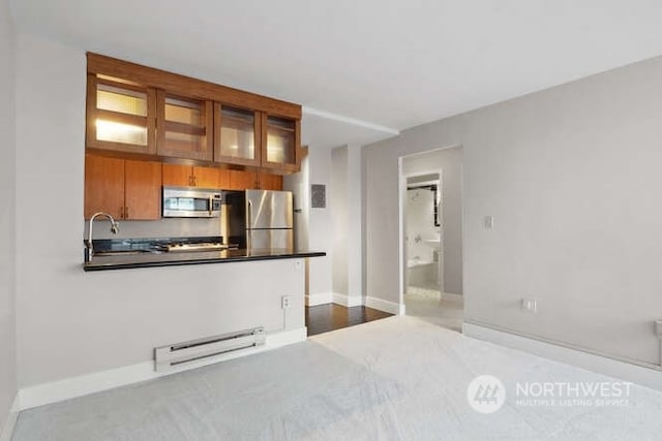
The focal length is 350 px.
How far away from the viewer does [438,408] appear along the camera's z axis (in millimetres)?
2180

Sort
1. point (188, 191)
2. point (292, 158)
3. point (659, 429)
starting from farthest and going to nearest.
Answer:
1. point (188, 191)
2. point (292, 158)
3. point (659, 429)

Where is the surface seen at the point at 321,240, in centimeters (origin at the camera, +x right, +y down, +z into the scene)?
(-15, 29, 517)

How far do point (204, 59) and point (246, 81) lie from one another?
447 millimetres

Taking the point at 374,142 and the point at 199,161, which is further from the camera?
the point at 374,142

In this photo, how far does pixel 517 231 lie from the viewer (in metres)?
3.29

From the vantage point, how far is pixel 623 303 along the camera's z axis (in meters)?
2.63

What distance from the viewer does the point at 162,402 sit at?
2.28 meters

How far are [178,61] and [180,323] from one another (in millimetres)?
2049

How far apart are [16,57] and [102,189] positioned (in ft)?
6.75

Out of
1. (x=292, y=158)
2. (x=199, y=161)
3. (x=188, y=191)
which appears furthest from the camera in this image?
(x=188, y=191)

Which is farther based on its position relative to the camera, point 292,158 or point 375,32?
point 292,158

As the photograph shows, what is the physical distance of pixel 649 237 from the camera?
2.52 metres

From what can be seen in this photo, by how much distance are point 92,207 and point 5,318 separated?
2.41 metres

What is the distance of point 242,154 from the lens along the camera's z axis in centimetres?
321

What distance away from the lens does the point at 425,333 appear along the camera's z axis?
374 centimetres

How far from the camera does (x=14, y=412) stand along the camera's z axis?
6.84 ft

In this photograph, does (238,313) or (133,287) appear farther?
(238,313)

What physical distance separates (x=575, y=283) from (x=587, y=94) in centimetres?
156

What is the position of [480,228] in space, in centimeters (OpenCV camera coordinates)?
(156, 9, 360)

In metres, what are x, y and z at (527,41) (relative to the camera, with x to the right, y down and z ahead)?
(1.30, -1.19, 2.29)

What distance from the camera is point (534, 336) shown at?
10.3ft

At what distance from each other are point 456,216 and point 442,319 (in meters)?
1.82
